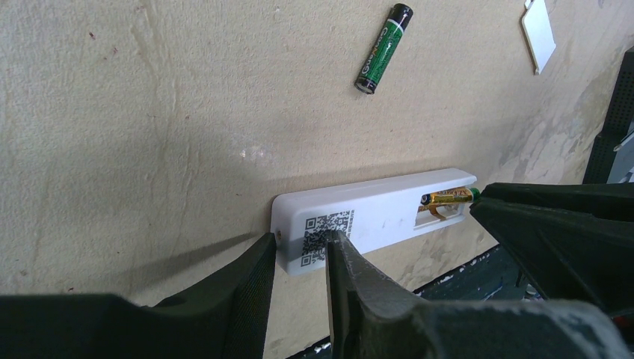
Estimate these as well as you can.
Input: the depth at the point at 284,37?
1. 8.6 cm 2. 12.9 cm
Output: 2
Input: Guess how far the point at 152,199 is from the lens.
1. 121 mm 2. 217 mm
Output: 1
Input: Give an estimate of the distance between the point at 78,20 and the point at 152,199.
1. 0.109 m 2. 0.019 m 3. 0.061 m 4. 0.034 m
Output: 3
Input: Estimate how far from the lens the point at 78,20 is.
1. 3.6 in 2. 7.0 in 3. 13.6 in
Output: 1
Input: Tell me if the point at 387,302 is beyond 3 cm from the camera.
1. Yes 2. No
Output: 1
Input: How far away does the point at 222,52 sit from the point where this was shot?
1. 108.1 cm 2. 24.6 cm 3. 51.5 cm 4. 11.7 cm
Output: 4
